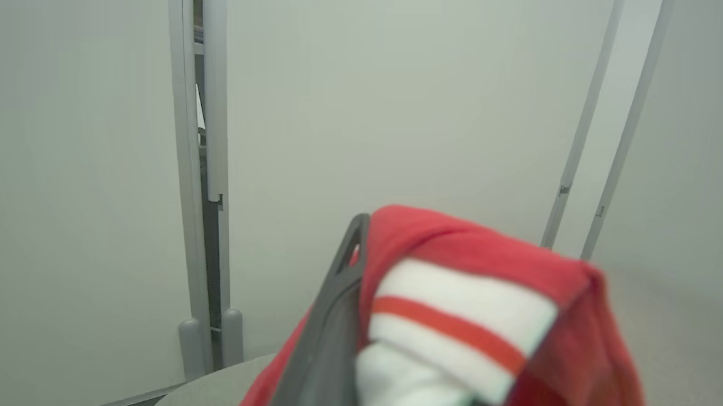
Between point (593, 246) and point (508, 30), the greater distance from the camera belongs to point (593, 246).
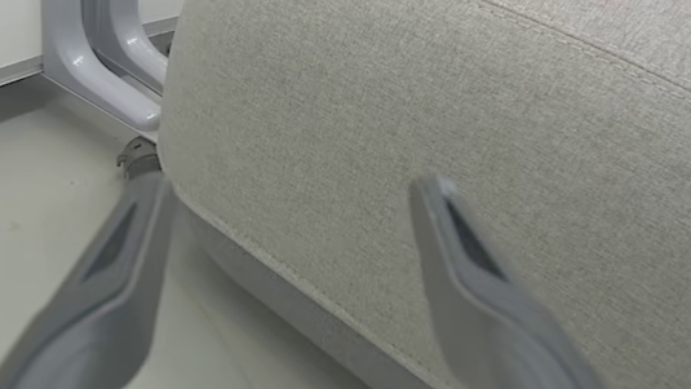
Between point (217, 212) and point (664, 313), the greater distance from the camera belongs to point (217, 212).
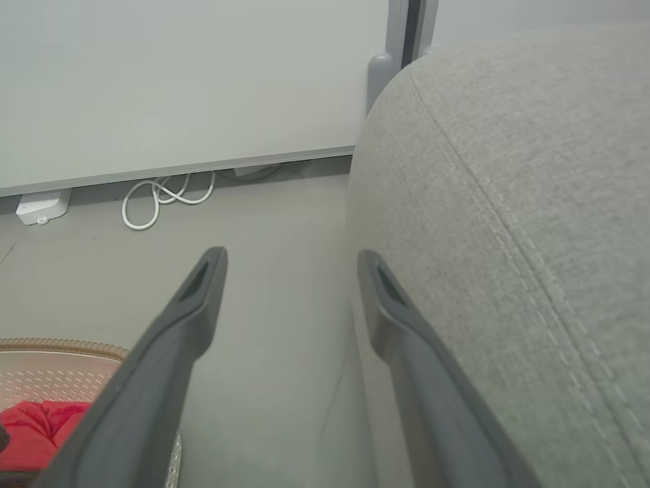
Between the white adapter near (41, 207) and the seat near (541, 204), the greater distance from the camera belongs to the white adapter.
